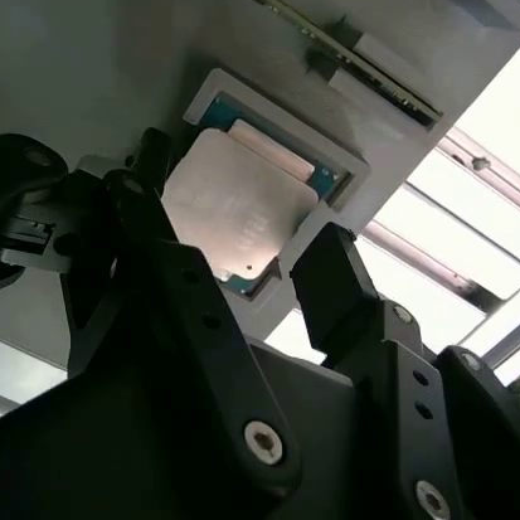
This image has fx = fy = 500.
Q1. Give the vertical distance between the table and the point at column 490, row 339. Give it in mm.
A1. 0 mm

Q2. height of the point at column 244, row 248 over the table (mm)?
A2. 18 mm

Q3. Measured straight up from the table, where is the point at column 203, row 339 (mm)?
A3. 99 mm

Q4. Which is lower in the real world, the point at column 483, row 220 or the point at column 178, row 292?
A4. the point at column 483, row 220

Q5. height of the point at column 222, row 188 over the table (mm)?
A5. 18 mm

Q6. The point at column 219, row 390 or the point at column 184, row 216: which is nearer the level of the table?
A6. the point at column 184, row 216

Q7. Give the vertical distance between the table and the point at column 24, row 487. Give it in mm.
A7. 121 mm

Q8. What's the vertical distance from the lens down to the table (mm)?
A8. 156 mm

